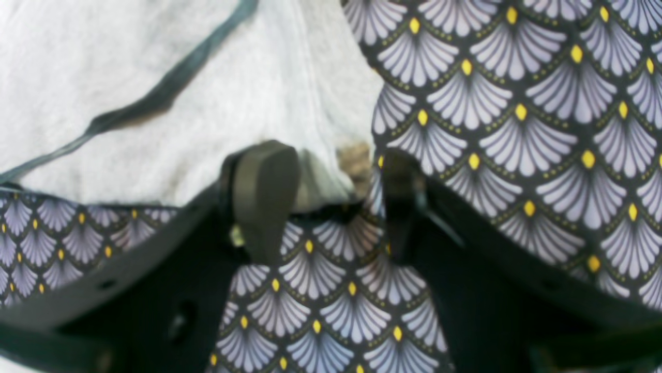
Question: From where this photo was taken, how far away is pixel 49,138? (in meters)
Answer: ~0.161 meters

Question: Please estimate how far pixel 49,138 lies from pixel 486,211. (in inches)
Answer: ~9.3 inches

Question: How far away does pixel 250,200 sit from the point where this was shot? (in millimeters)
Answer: ~80 millimeters

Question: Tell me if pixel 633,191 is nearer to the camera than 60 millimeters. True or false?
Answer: false

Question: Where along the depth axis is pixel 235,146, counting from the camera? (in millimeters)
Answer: ~137 millimeters

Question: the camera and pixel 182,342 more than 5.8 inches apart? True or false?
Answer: false

